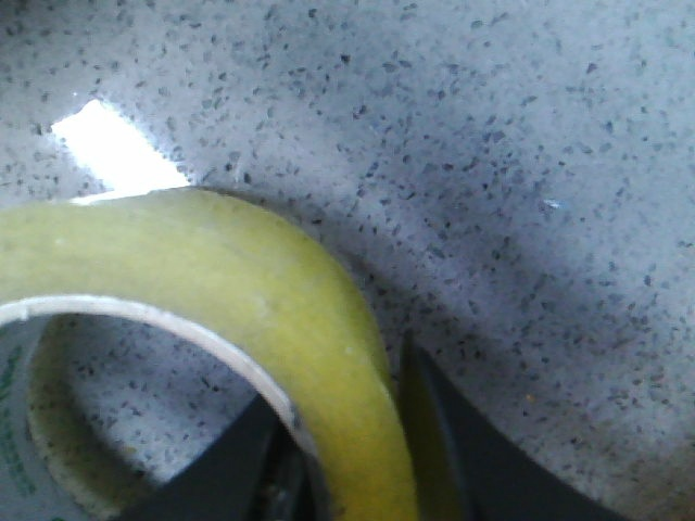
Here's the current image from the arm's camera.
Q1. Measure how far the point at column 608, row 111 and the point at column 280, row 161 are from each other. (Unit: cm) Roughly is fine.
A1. ~9 centimetres

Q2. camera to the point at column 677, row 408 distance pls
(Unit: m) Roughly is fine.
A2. ~0.16 metres

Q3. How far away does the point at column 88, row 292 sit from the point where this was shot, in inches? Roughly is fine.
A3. ~3 inches

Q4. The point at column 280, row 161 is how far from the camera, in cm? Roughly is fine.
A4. ~14 centimetres

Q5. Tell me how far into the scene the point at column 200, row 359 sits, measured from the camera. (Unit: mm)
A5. ~148 millimetres

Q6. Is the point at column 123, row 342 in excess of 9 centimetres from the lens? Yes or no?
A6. yes

